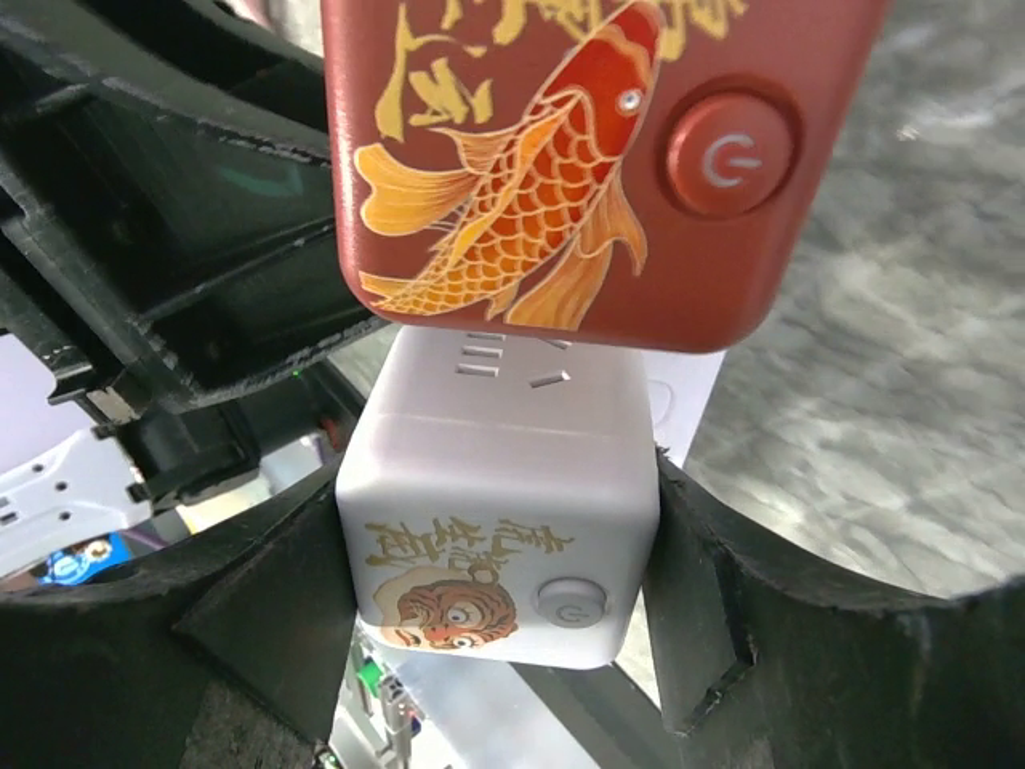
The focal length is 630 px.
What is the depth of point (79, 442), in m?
0.393
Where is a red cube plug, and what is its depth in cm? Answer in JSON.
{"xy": [561, 161], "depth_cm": 7.0}
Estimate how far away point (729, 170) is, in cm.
6.9
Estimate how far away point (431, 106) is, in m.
0.068
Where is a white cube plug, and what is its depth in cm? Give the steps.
Pixel: (497, 481)
Opposite edges: (337, 479), (657, 515)
Apparent size = √((657 − 337)² + (515 − 479)²) = 322 px
Real size ≈ 5.4 cm
Distance from the camera = focal length × real size / apparent size = 630 × 5.4 / 322 = 10.6 cm
